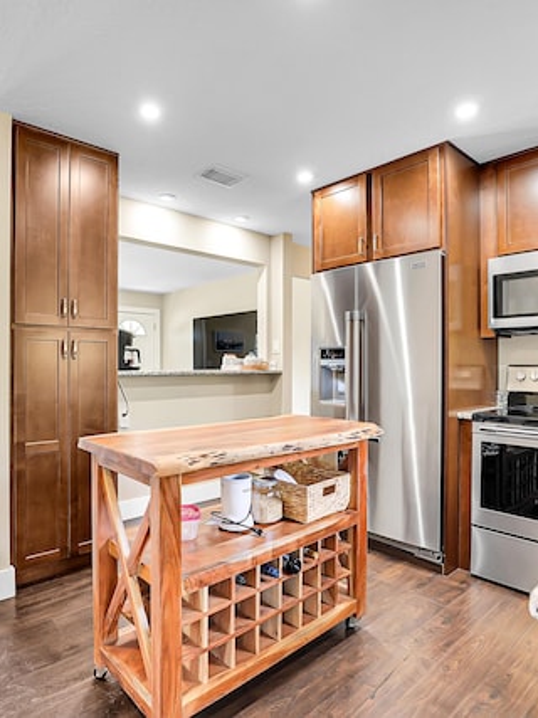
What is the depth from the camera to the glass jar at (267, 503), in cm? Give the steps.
Opposite edges: (267, 477), (267, 524)
True size across the line of sight ≈ 19.4 cm
Size in pixels = 524 − 477 = 47 px
Focal length ≈ 470 px
Depth = focal length × true size ÷ size in pixels = 470 × 19.4 ÷ 47 = 194.0 cm
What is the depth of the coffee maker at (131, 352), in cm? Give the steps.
Opposite edges: (127, 330), (127, 370)
True size across the line of sight ≈ 36.4 cm
Size in pixels = 370 − 330 = 40 px
Depth = focal length × true size ÷ size in pixels = 470 × 36.4 ÷ 40 = 427.7 cm
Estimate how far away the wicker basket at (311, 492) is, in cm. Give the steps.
Opposite edges: (279, 491), (351, 491)
True size across the line of sight ≈ 30.0 cm
Size in pixels = 351 − 279 = 72 px
Depth = focal length × true size ÷ size in pixels = 470 × 30.0 ÷ 72 = 195.8 cm
